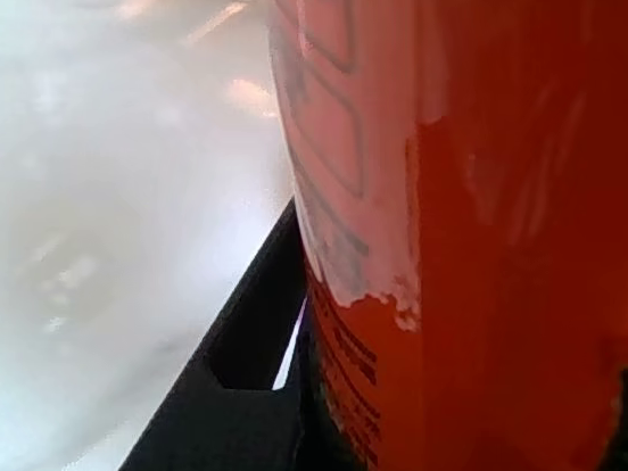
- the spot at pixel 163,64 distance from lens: 35.9 centimeters
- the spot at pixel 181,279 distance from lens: 40.1 centimeters
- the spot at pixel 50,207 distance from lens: 36.0 centimeters
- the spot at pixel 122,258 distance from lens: 38.3 centimeters
